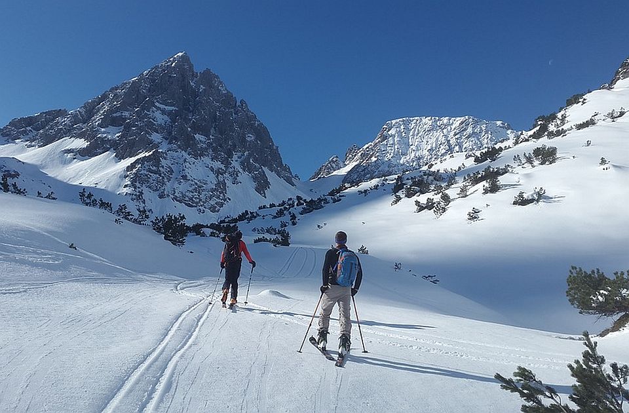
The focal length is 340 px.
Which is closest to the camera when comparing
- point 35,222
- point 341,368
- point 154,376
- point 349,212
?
point 154,376

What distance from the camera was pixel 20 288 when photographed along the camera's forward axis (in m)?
6.47

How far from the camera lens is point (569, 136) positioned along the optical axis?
110 ft

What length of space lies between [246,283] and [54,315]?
8506mm

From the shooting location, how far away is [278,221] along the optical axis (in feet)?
133

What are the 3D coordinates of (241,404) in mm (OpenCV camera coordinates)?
(-634, 1720, 2959)

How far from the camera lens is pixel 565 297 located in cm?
1240

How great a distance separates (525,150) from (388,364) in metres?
37.5

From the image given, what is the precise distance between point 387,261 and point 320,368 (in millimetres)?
16086

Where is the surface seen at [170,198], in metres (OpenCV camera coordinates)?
(-33.64, -1.92, 79.75)

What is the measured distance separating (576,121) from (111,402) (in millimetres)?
51640

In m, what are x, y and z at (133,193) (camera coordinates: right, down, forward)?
(-38.68, -2.73, 72.81)

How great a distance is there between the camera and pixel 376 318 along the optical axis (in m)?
7.70

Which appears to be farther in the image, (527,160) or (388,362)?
(527,160)

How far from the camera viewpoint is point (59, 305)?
222 inches

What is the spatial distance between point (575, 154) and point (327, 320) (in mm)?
31537

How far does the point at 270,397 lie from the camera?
314 cm

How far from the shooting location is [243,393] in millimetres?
3148

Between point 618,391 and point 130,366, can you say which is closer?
point 618,391

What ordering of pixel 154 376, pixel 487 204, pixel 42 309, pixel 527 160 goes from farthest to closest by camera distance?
pixel 527 160
pixel 487 204
pixel 42 309
pixel 154 376

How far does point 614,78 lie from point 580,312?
76.8 m

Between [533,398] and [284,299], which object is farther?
[284,299]

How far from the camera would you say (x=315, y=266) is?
1880 cm
